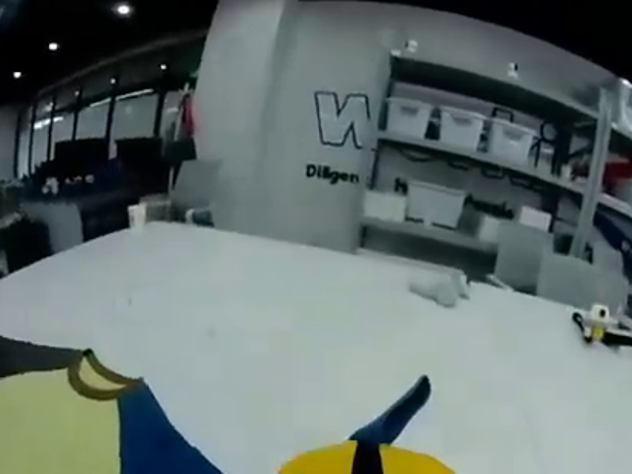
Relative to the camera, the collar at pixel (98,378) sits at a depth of 0.34 m.
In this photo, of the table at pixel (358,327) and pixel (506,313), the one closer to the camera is the table at pixel (358,327).
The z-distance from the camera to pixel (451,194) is 2.12 m.
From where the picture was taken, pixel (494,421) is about 0.33 m away.
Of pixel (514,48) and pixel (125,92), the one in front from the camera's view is pixel (514,48).
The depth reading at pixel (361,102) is 2.52 m.
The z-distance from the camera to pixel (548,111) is 1.85 m.
